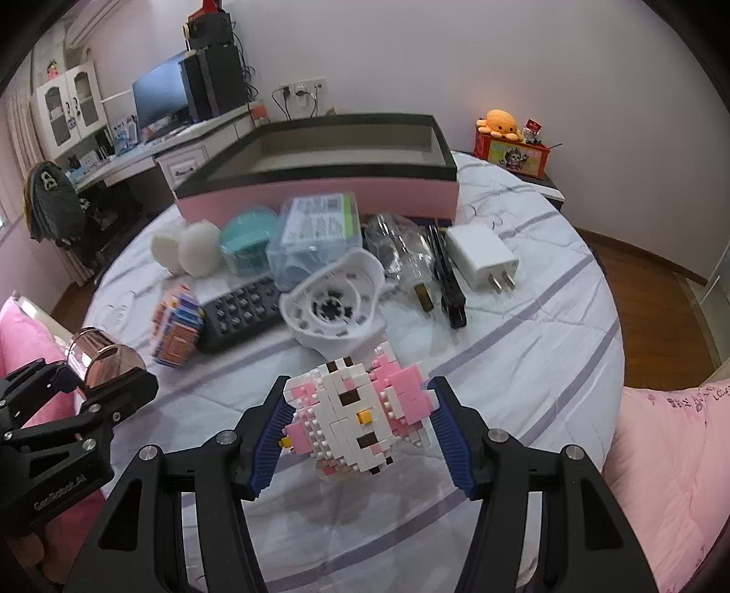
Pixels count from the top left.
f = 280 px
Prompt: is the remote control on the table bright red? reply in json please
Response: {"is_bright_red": false, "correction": "the remote control is black"}

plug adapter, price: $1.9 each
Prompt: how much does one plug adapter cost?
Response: one plug adapter costs $1.9.

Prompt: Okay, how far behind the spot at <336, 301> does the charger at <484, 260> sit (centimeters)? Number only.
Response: 2.8

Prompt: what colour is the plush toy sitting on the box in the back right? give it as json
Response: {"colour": "orange"}

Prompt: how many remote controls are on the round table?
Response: just one

